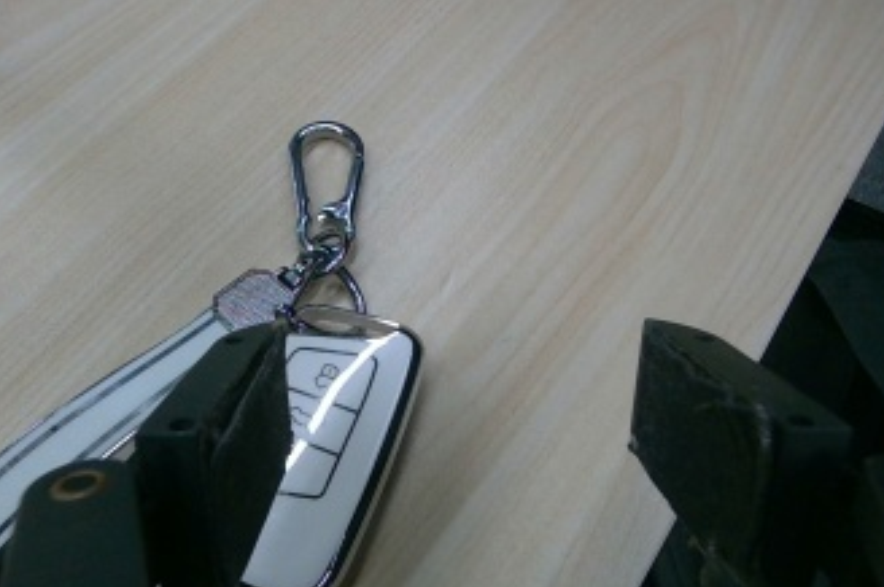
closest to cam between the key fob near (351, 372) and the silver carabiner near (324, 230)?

The key fob is nearer.

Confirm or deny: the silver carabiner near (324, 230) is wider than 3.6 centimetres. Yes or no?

no

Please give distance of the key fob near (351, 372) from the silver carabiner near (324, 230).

roughly 4.8 centimetres

